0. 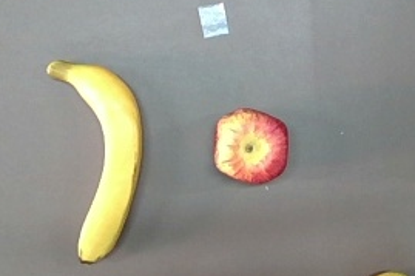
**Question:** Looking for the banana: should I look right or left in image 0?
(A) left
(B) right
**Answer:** (A)

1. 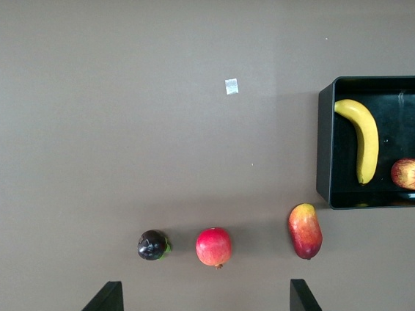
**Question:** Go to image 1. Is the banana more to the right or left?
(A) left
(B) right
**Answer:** (B)

